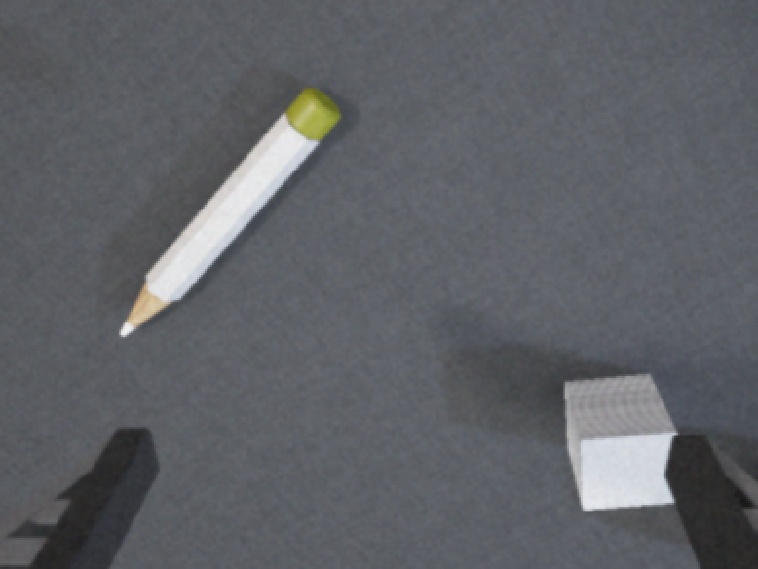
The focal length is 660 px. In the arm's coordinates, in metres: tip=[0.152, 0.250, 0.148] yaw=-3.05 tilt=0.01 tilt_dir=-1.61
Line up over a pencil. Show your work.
Pencil: at (236, 203)
Going straight down, the gripper lands at: (423, 240)
Gap right in the image ≈ -0.044 m
Gap up in the image ≈ 0.014 m
Image right, in the arm's axes = (cos(yaw), sin(yaw)) = (cos(-3.05), sin(-3.05)) = (-0.996, -0.091)
Image up, in the arm's axes = (-sin(yaw), cos(yaw)) = (0.091, -0.996)
Move = gap right × image right + gap up × image up = -0.044 × (-0.996, -0.091) + 0.014 × (0.091, -0.996) = (0.045, -0.010) m
Goal = tip + move = (0.152, 0.250) + (0.045, -0.010) = (0.197, 0.240) m
Distance to move = √(0.045² + (-0.010)²) = 0.046 m
Lined up before moving (within 0.02 m)? 0.046 ≥ 0.02, so no
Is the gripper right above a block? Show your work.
Block: at (618, 441)
Going straight down, the gripper lands at: (423, 240)
Gap right in the image ≈ 0.049 m
Gap up in the image ≈ -0.044 m
Image right, in the arm's axes = (cos(yaw), sin(yaw)) = (cos(-3.05), sin(-3.05)) = (-0.996, -0.091)
Image up, in the arm's axes = (-sin(yaw), cos(yaw)) = (0.091, -0.996)
Move = gap right × image right + gap up × image up = 0.049 × (-0.996, -0.091) + (-0.044) × (0.091, -0.996) = (-0.053, 0.039) m
Goal = tip + move = (0.152, 0.250) + (-0.053, 0.039) = (0.099, 0.289) m
Distance to move = √((-0.053)² + 0.039²) = 0.066 m
Lined up (within 0.02 m)? 0.066 ≥ 0.02, so no
